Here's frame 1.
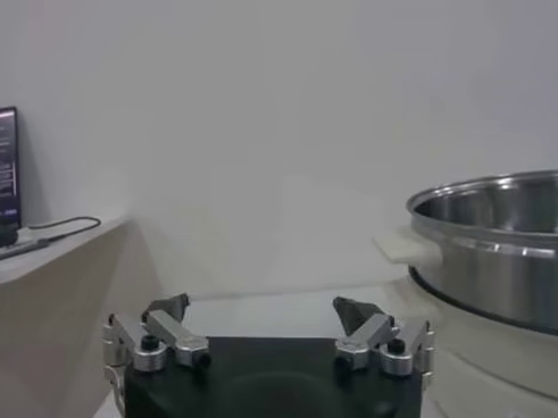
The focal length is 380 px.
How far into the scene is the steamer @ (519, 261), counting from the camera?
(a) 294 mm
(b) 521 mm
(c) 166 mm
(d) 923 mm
a
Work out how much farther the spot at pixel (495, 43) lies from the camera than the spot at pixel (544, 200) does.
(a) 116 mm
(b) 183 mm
b
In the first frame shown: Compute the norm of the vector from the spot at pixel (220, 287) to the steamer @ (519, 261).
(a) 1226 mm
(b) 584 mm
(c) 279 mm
b
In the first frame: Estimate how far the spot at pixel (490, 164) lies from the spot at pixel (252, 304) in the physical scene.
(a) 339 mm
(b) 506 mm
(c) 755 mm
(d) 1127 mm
b
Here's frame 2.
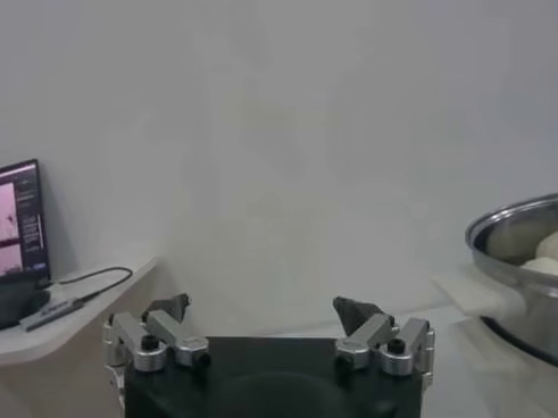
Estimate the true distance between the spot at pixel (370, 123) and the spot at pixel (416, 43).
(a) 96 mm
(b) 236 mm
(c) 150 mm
c
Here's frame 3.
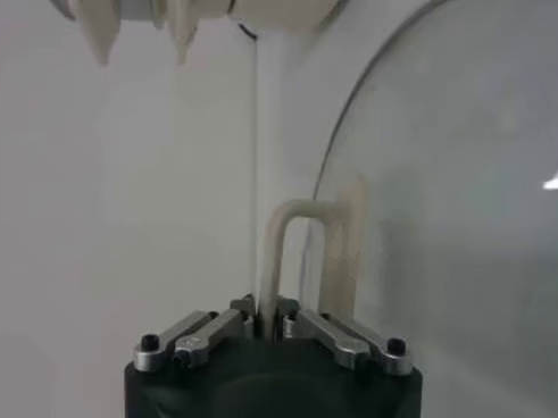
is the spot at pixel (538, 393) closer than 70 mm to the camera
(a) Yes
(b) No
b
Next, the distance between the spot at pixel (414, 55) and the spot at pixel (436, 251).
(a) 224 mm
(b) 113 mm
b
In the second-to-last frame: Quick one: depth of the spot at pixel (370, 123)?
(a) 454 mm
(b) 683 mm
b
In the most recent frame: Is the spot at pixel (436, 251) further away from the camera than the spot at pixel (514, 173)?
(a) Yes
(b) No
a
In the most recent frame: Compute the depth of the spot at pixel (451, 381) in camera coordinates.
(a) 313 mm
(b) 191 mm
b
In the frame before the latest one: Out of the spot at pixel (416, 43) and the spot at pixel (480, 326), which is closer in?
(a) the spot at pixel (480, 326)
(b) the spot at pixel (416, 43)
a
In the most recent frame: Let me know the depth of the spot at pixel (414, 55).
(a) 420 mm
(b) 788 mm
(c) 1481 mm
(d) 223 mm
d
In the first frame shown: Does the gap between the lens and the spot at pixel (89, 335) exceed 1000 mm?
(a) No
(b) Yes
a
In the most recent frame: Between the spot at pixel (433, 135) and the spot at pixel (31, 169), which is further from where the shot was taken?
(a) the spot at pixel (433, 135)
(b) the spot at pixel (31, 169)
b
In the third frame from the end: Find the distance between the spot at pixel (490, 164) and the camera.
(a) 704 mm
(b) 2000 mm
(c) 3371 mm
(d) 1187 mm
a
